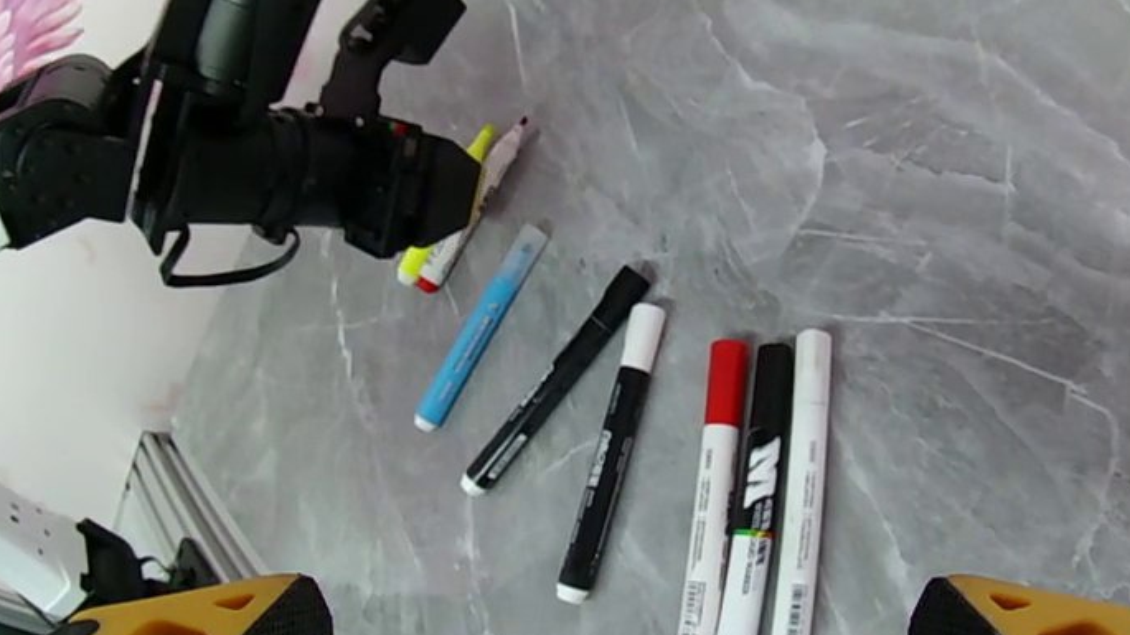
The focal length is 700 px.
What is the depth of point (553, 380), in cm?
34.9
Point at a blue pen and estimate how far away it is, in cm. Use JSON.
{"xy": [480, 329], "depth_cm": 39.3}
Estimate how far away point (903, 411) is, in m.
0.263
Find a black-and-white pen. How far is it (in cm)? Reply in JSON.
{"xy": [616, 449], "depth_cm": 31.3}
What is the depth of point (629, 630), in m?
0.283
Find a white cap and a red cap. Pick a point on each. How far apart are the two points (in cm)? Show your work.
White cap: at (814, 357), depth: about 28.0 cm
Red cap: at (726, 370), depth: about 29.8 cm
Gap across the image: about 3.5 cm
Depth gap = 29.8 - 28.0 = 1.8 cm
Distance = sqrt(gap across the image^2 + depth gap^2) = sqrt(3.5^2 + 1.8^2) = 3.9 cm
